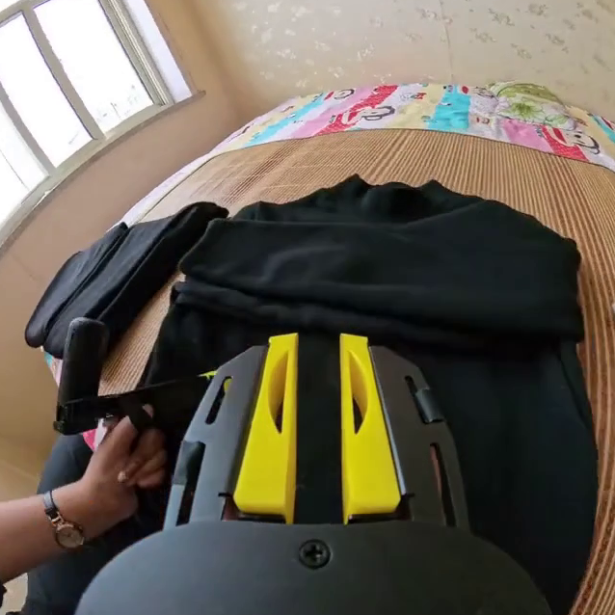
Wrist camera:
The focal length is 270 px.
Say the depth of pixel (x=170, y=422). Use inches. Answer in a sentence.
The distance between the lens and pixel (x=170, y=422) is 10.2 in.
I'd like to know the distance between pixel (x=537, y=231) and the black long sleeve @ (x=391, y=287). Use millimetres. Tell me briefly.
Straight-line distance, pixel (x=537, y=231) to the black long sleeve @ (x=391, y=287): 185 mm.
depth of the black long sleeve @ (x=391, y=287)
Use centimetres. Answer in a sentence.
The black long sleeve @ (x=391, y=287) is at a depth of 28.3 cm.
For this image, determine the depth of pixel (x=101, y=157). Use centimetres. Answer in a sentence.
The camera is separated from pixel (x=101, y=157) by 123.4 cm.
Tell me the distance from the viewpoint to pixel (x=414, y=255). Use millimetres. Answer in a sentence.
The camera is separated from pixel (x=414, y=255) by 309 mm.
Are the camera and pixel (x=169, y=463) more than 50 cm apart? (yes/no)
No
